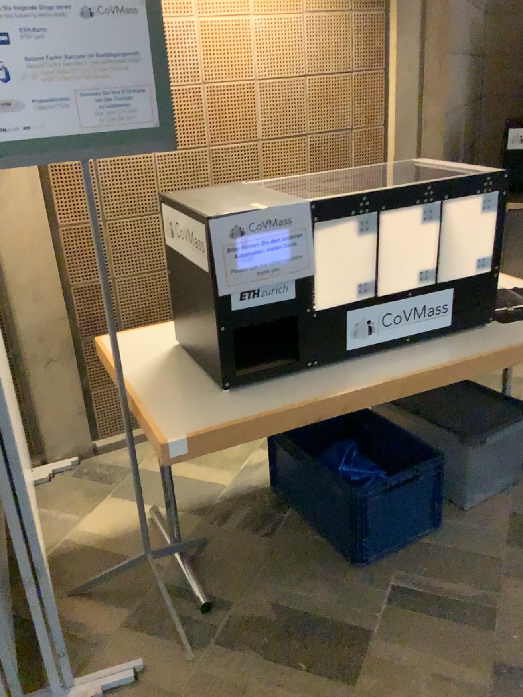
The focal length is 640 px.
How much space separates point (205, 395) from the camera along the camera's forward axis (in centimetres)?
184

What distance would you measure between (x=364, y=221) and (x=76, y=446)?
1810 mm

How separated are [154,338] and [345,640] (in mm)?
1170

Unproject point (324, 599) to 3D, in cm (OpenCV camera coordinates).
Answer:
(21, 82, 208)

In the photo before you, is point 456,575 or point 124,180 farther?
point 124,180

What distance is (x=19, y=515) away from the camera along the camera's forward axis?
1553mm

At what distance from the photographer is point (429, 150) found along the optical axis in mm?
4804

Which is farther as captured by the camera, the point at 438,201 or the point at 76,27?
the point at 438,201

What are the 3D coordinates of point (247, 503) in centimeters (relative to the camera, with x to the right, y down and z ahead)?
(-6, 63, 259)

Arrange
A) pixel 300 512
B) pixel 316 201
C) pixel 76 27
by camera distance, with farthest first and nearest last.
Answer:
pixel 300 512
pixel 316 201
pixel 76 27

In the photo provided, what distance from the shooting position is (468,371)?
2.06 meters

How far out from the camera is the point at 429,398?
2531 millimetres

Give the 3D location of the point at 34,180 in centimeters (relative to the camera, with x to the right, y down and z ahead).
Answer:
(-88, -65, 247)

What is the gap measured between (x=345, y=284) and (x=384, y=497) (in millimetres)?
795

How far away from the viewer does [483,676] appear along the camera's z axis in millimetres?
1779

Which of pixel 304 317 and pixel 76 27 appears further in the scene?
pixel 304 317

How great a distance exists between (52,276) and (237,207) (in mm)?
1210

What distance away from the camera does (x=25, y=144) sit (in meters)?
1.53

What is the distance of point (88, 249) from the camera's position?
2694 millimetres

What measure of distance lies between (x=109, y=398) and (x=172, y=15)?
1.68m

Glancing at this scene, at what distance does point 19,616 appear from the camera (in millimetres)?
2009

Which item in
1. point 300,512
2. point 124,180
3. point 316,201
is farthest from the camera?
point 124,180

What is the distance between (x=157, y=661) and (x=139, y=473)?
31.8 inches
